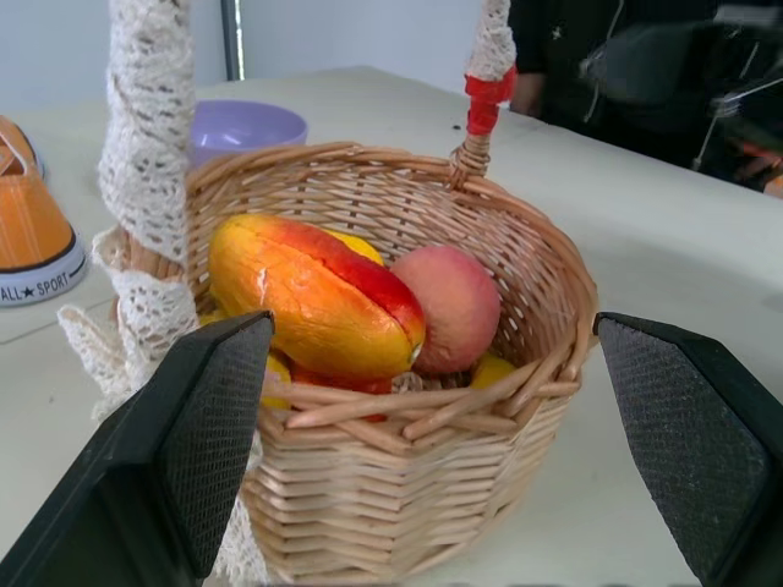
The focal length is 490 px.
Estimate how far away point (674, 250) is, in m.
0.44
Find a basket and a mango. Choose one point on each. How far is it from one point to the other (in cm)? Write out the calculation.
Basket: pixel (355, 500), depth ≈ 13.8 cm
Mango: pixel (349, 321), depth ≈ 17.6 cm
Offset across the image ≈ 5.0 cm
Depth offset = 17.6 - 13.8 = 3.8 cm
Total distance = √(offset across the image² + depth offset²) = √(5.0² + 3.8²) = 6.3 cm
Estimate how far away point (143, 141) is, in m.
0.10
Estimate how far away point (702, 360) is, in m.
0.07
